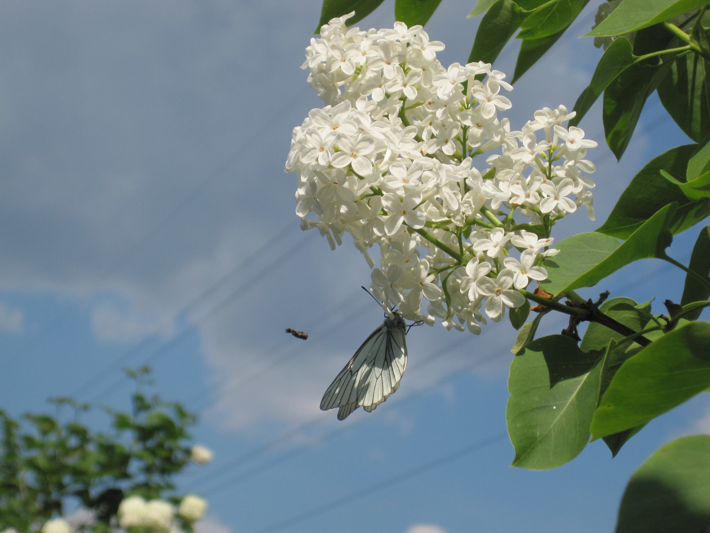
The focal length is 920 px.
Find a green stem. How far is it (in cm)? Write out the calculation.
Pixel: (589, 316)
Endpoints: (520, 291), (649, 340)
Size in pixels = sqrt((649 - 520)^2 + (340 - 291)^2) = 138 px
Actual size: about 3.8 cm
Distance = focal length * actual size / size in pixels = 920 * 3.8 / 138 = 25.3 cm
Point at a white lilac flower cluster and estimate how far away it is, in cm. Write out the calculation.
Pixel: (431, 173)
Endpoints: (309, 48), (536, 278)
Size in pixels = sqrt((536 - 309)^2 + (278 - 48)^2) = 323 px
Actual size: about 9.2 cm
Distance = focal length * actual size / size in pixels = 920 * 9.2 / 323 = 26.2 cm
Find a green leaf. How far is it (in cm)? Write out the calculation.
Pixel: (615, 351)
Endpoints: (612, 456), (619, 297)
Size in pixels = sqrt((619 - 612)^2 + (456 - 297)^2) = 159 px
Actual size: about 4.7 cm
Distance = focal length * actual size / size in pixels = 920 * 4.7 / 159 = 27.2 cm
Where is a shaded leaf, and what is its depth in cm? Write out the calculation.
Pixel: (550, 403)
Endpoints: (540, 468), (560, 335)
Size in pixels = sqrt((560 - 540)^2 + (468 - 335)^2) = 134 px
Actual size: about 3.7 cm
Distance = focal length * actual size / size in pixels = 920 * 3.7 / 134 = 25.4 cm
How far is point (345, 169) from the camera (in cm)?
25.1
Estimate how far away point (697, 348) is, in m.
0.208
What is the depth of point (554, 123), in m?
0.277
